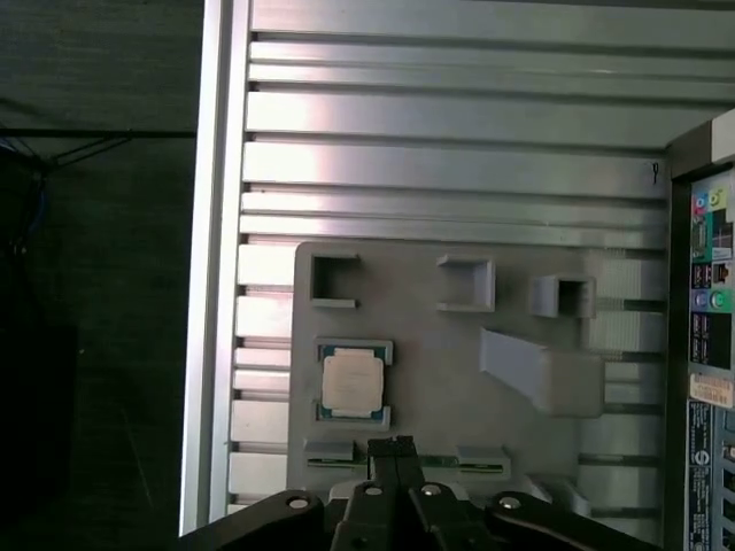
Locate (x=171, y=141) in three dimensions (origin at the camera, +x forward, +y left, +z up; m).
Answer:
(1.207, 0.516, 0.369)

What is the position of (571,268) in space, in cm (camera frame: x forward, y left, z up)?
(34.4, -15.6, 0.9)

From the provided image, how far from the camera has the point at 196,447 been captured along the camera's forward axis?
34.6 centimetres

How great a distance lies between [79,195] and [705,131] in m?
1.351

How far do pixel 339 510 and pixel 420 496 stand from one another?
0.85 inches

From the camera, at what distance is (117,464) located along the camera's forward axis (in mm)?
1180

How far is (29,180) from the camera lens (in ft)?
3.780

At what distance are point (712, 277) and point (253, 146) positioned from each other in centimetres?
34.4

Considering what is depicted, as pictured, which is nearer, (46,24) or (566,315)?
(566,315)

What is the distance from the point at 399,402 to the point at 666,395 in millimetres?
196

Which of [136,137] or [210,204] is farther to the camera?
[136,137]

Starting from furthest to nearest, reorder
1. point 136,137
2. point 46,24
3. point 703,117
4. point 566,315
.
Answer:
1. point 46,24
2. point 136,137
3. point 703,117
4. point 566,315

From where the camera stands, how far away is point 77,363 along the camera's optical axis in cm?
118.9

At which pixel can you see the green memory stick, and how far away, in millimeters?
(482, 465), 318 millimeters

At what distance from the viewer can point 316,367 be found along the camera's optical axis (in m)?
0.340

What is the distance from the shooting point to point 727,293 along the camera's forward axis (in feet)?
0.974

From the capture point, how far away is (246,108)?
356 mm

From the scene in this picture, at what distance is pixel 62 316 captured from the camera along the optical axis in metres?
1.194
